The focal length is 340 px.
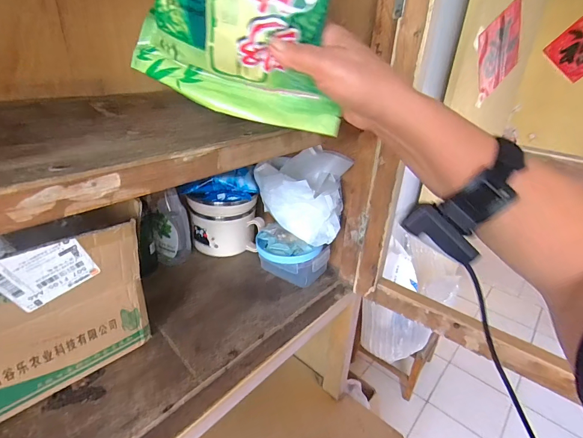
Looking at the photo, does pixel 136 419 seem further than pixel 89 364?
No

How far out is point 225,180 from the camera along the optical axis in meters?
0.636

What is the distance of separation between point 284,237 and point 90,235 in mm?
324

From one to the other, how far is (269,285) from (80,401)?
0.318 m

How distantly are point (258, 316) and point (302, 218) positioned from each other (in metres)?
0.175

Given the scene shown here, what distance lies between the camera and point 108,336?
16.93 inches

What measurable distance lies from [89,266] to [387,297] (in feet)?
1.433

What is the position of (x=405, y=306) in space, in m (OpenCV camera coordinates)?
(0.186, 0.142, 0.550)

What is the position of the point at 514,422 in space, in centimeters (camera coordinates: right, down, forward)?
(91.2, 83.1, 138.4)

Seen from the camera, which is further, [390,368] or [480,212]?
[390,368]

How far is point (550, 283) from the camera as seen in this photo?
0.904ft

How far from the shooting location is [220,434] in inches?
26.01

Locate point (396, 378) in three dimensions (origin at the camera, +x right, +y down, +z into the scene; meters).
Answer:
(0.494, 0.748, 1.591)

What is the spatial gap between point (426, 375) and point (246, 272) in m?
1.315

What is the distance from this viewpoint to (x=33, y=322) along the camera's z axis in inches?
14.05

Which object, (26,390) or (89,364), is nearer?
(26,390)

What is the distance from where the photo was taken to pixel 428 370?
1.598 metres

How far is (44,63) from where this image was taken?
47.0 centimetres

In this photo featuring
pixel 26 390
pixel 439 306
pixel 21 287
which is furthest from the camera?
pixel 439 306

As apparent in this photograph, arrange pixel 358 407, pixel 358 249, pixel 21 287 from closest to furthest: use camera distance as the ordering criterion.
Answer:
pixel 21 287
pixel 358 249
pixel 358 407

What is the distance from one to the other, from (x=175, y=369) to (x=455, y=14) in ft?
5.758

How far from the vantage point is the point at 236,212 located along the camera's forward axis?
0.663 metres

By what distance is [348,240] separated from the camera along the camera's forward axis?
0.602 m
